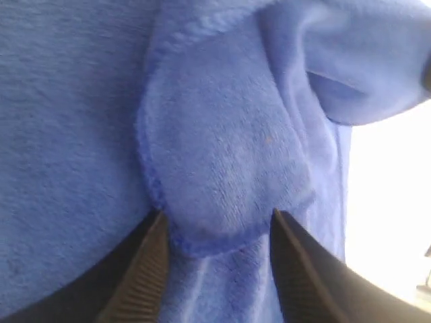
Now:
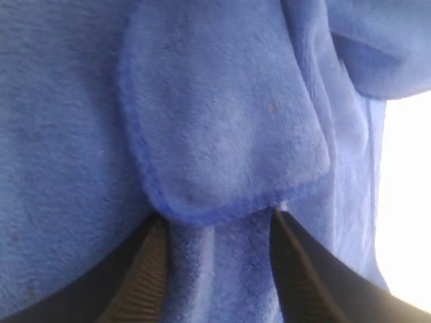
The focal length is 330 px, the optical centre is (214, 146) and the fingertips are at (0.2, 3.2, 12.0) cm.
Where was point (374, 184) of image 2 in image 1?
[343, 198]
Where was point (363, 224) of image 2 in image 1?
[334, 234]
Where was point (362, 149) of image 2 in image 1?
[332, 167]
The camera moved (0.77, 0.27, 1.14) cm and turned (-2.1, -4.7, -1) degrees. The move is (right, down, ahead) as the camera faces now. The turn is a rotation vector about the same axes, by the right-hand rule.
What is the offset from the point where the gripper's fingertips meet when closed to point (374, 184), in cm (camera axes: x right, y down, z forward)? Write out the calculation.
In image 1: (343, 198)
Lens distortion: small
Without the rotation = (343, 198) rotated by (2.1, 4.7, 1) degrees = (374, 190)
Parallax in y = 190 - 184 = 6 px, too small to triangulate
Depth ≈ 23.7 cm
Right of the camera = (x - centre x) × depth / focal length = (374 - 214) × 23.7 / 330 = 11.5 cm
Down from the camera = (y - centre y) × depth / focal length = (184 - 146) × 23.7 / 330 = 2.7 cm
From the fingertips = (right, down, depth) - fingertips = (11.5, 2.7, 23.7) - (0.2, 3.2, 12.0) = (11.3, -0.5, 11.7) cm
Between the fingers? no
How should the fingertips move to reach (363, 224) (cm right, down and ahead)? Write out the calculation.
In image 1: (334, 234)
Lens distortion: small
Without the rotation = (334, 234) rotated by (2.1, 4.7, 1) degrees = (363, 226)
Parallax in y = 226 - 224 = 2 px, too small to triangulate
Depth ≈ 22.6 cm
Right of the camera = (x - centre x) × depth / focal length = (363 - 214) × 22.6 / 330 = 10.2 cm
Down from the camera = (y - centre y) × depth / focal length = (224 - 146) × 22.6 / 330 = 5.3 cm
From the fingertips = (right, down, depth) - fingertips = (10.2, 5.3, 22.6) - (0.2, 3.2, 12.0) = (10.0, 2.1, 10.6) cm
Between the fingers? no
